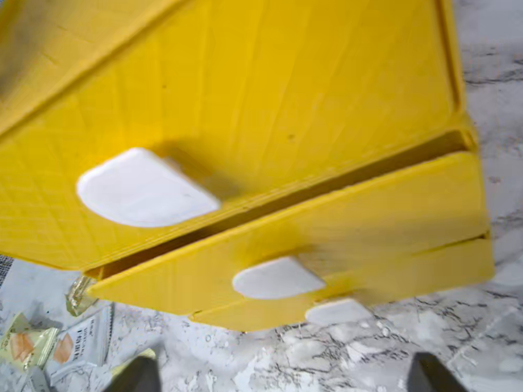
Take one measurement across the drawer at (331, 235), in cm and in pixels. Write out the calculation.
Physical span ≈ 17.7 cm
Opposite edges: (119, 302), (482, 189)
Span in the image = √((482 - 119)² + (302 - 189)²) = 380 px
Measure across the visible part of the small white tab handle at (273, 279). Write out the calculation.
Physical span ≈ 3.7 cm
Opposite edges: (234, 288), (311, 271)
Span in the image = √((311 - 234)² + (288 - 271)²) = 79 px
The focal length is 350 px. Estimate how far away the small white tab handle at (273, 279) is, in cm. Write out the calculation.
Distance from the camera = focal length · physical span / span in the image = 350 · 3.7 / 79 = 16.4 cm
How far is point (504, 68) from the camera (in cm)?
27.1
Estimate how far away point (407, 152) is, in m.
0.111
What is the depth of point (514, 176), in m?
0.234
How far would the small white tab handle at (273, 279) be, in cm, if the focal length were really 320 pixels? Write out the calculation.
Distance from the camera = focal length · physical span / span in the image = 320 · 3.7 / 79 = 15.0 cm
